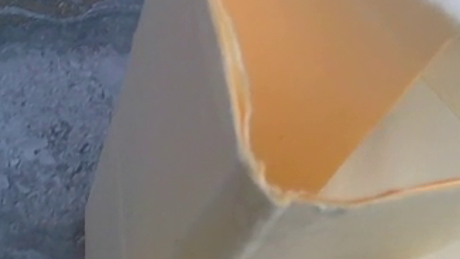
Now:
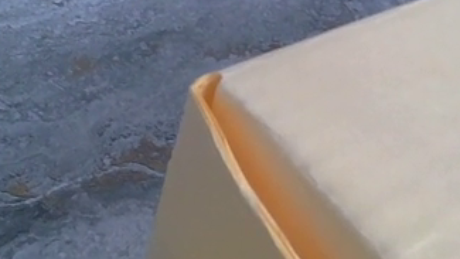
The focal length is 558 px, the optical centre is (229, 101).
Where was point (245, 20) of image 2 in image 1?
out of view
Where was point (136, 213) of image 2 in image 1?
[24, 55]
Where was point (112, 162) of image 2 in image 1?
out of view
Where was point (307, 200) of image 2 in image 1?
moved
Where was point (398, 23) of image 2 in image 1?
moved
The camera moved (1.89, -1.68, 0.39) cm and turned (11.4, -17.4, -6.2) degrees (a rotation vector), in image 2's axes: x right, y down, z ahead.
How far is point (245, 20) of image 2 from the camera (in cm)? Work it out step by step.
Same point in image 1: out of view, so can't triangulate
Depth by eye: about 22.1 cm
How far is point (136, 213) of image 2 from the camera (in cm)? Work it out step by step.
Same point in image 1: (24, 55)
Lens distortion: small
Without the rotation = (24, 55) rotated by (-11.4, 17.4, 6.2) degrees = (202, 155)
Shift in x = 202 - 136 = 66 px
Pixels from centre = 202 - 229 = -27 px
Depth = (focal length * move right - pixels from centre * move ahead) / shift = (558 * 1.89 - (-27) * 0.39) / 66 = (1054.62 - (-10.53)) / 66 = 1065.15 / 66 = 16.1 cm
